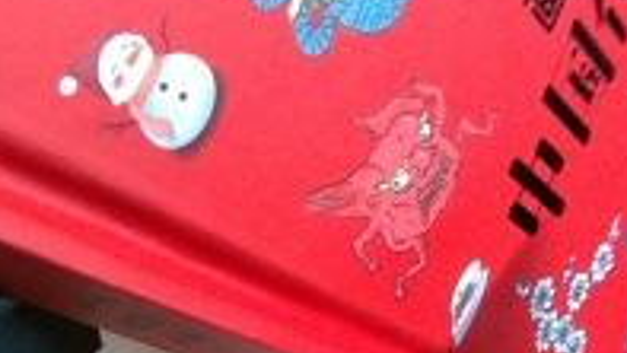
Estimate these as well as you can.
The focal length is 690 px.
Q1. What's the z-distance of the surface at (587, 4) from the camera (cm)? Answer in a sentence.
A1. It's 12.6cm away.

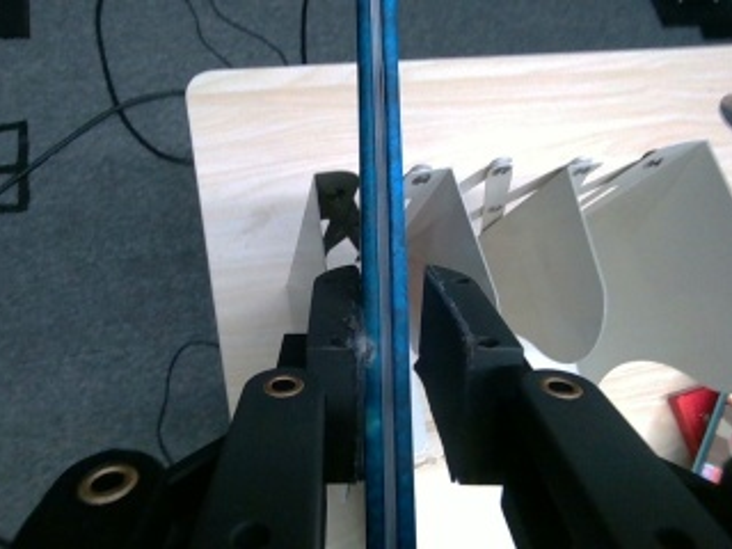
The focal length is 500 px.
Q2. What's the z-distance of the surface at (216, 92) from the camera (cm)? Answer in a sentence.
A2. It's 40.2cm away.

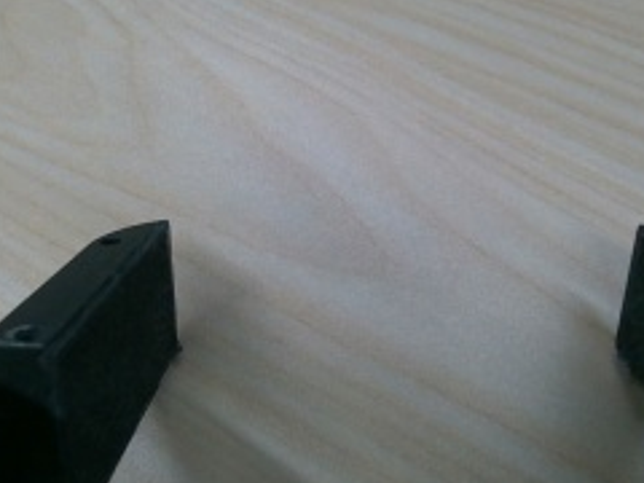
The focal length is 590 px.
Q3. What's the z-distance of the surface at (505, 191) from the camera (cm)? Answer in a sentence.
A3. It's 11.5cm away.

